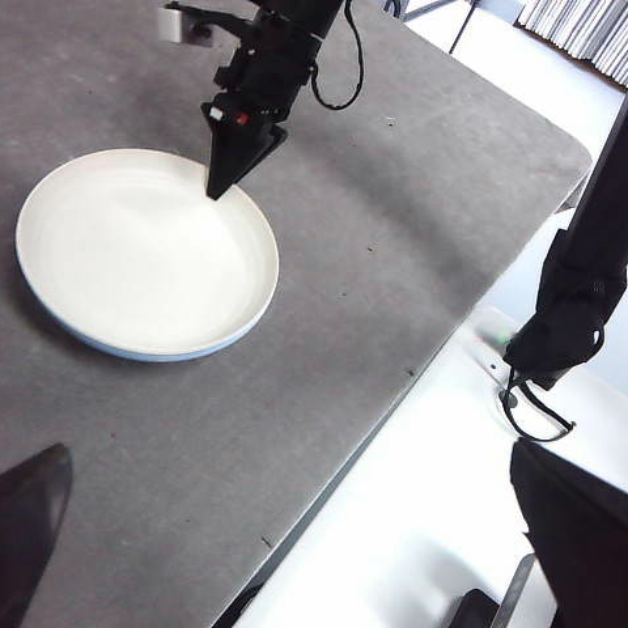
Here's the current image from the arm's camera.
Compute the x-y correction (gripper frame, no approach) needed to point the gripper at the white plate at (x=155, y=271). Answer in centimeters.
left 12.4 centimetres, down 7.7 centimetres

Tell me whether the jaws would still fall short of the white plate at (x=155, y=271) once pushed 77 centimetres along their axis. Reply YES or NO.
NO

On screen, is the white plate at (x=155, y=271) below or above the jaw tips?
above

